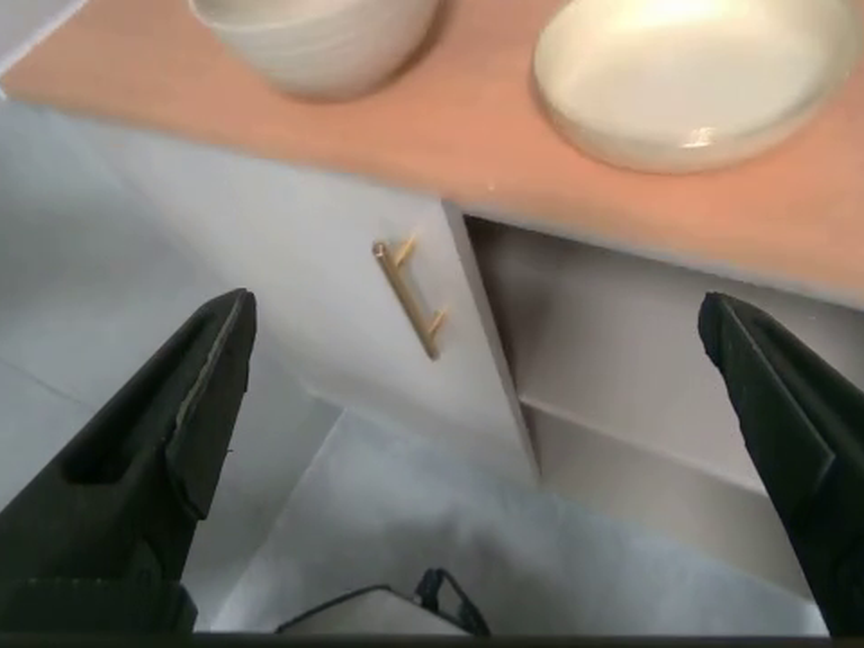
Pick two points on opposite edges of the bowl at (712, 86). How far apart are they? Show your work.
True span ≈ 13.1 cm
Opposite edges: (537, 86), (837, 86)
Span in pixels = 837 − 537 = 300 px
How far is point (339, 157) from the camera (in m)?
0.347
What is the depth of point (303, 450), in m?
1.084
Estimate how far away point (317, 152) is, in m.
0.355
